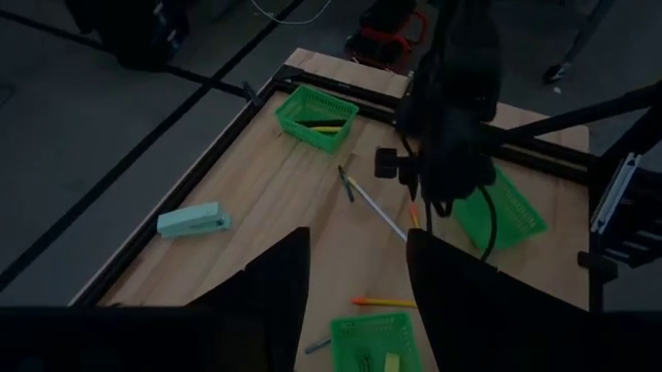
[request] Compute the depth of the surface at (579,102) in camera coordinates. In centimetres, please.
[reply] 200.3cm or so.
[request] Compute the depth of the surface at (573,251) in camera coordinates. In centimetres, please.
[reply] 59.2cm or so.
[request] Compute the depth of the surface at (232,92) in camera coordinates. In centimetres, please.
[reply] 212.5cm or so.
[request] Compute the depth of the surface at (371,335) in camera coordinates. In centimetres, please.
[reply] 50.4cm or so.
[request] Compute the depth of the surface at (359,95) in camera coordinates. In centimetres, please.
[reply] 81.0cm or so.
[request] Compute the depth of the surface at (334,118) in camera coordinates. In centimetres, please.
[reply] 76.5cm or so.
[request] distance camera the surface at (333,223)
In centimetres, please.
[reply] Roughly 62.0cm.
